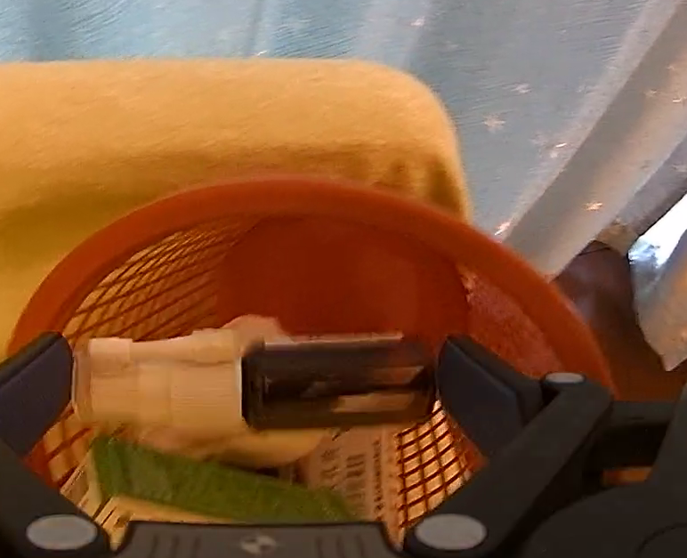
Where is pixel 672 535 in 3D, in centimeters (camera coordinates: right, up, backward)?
(3.6, -2.8, -6.2)

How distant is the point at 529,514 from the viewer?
71mm

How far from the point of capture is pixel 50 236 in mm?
277

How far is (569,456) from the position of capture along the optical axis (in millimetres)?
81

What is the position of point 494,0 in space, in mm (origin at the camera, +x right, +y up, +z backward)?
(121, 210, -478)

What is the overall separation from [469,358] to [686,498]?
0.059 m

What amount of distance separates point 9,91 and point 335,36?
29.1 centimetres

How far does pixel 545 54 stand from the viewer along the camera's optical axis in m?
0.520

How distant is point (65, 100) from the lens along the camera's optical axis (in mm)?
253

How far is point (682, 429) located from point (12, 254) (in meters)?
0.276

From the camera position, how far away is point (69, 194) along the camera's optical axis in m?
0.264

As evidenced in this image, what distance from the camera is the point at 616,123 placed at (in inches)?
27.02

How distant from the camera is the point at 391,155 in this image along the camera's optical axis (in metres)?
0.331

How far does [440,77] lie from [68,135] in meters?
0.362

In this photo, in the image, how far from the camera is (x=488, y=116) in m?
0.575

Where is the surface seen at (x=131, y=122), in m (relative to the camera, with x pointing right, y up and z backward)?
(-0.088, 0.065, -0.266)

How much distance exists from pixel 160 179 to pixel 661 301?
871 millimetres

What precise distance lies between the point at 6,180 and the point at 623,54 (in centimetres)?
49.7
